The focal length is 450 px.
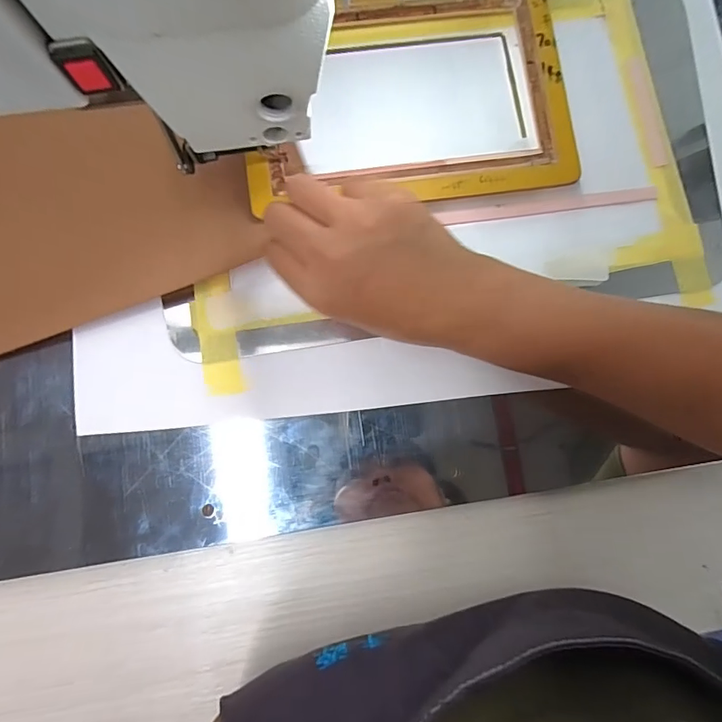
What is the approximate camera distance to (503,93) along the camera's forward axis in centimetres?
33.6

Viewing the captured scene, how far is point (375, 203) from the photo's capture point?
0.22 metres

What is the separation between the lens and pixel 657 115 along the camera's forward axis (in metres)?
0.33

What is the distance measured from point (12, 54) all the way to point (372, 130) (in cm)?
24.5

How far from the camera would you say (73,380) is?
0.30m

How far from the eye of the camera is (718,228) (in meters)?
0.32

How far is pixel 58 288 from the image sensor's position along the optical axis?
39.1cm

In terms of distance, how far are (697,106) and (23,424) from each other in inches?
21.24

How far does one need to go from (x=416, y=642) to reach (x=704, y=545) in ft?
0.74

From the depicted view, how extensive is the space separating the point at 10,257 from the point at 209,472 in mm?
249

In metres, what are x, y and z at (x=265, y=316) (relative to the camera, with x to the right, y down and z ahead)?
(-0.065, -0.031, 0.310)

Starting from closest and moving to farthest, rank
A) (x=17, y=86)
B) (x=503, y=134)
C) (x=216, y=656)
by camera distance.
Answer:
(x=17, y=86)
(x=216, y=656)
(x=503, y=134)

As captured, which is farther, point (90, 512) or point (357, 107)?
point (357, 107)

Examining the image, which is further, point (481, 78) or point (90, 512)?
point (481, 78)

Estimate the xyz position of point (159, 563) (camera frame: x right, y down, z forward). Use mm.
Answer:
(-131, 132, 301)

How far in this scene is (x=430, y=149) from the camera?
354 mm

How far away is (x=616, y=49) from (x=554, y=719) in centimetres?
43.5

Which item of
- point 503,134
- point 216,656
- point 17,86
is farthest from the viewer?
point 503,134

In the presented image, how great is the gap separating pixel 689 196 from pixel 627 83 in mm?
101

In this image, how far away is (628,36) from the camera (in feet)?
1.10

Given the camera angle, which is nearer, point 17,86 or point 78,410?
point 17,86

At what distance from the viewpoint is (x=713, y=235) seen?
31.7cm

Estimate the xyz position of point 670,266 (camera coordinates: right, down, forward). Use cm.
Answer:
(22.4, -6.9, 31.0)
